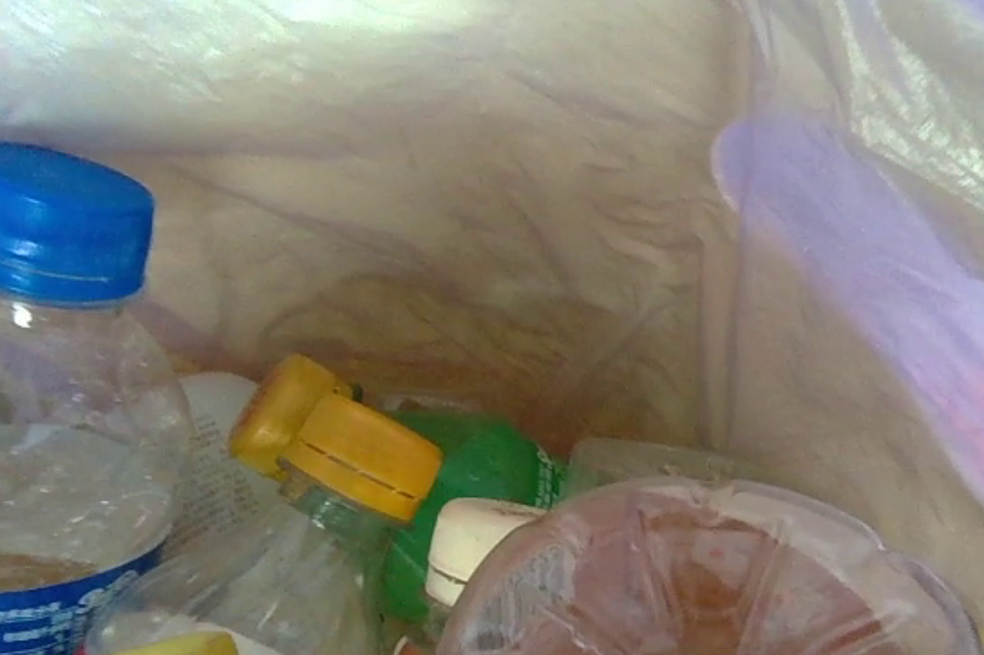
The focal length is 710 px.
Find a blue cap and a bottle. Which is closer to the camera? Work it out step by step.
Blue cap: pixel (62, 227), depth ≈ 11.5 cm
Bottle: pixel (82, 426), depth ≈ 14.2 cm
Comparison: 11.5 < 14.2
Closer: blue cap
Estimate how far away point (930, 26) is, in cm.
8.7
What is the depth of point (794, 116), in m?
0.109
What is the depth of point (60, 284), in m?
0.118
